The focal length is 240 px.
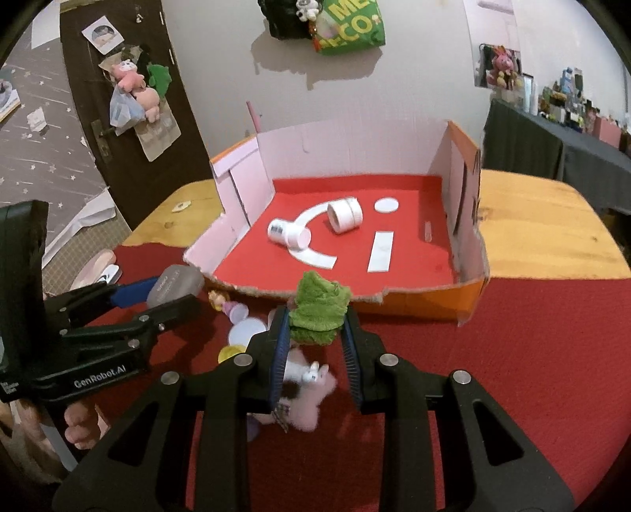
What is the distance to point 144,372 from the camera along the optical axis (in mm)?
94

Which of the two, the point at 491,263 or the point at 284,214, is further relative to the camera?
the point at 284,214

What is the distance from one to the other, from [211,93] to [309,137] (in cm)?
143.5

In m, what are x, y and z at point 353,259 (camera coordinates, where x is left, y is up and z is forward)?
(-0.040, -0.009, 0.246)

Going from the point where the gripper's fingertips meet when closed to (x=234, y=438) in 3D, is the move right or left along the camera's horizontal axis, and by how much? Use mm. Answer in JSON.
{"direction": "left", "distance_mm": 20}

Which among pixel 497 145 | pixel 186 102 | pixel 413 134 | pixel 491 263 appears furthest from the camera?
pixel 186 102

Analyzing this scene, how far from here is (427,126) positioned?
0.821 ft

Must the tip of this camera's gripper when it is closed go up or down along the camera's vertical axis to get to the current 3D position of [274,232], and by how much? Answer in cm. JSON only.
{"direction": "up", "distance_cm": 5.8}

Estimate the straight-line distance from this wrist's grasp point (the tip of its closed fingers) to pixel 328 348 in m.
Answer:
0.069

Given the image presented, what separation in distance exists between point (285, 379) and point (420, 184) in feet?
0.946

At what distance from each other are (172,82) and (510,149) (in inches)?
76.97

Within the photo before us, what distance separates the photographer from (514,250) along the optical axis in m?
0.209

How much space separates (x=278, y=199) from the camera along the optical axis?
37.8cm

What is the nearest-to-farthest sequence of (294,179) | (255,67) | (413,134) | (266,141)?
1. (413,134)
2. (266,141)
3. (294,179)
4. (255,67)

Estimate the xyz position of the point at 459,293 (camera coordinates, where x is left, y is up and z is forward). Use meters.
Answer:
(-0.096, -0.028, 0.138)

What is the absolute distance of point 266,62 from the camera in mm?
1040

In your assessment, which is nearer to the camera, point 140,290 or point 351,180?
point 140,290

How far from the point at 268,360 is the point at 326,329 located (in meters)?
0.034

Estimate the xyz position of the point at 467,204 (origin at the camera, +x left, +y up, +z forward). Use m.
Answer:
(-0.146, 0.044, 0.195)

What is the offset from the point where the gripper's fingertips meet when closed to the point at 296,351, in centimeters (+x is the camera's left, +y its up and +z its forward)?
(1.4, -4.1, 4.8)

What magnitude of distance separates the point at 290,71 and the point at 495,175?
3.941 ft

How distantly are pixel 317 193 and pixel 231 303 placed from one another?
216mm

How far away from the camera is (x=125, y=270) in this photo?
0.342 m

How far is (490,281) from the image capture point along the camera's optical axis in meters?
0.188

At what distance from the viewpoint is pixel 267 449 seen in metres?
0.127

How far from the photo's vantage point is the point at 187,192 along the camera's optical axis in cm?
54.7

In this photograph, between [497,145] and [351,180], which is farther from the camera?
[497,145]
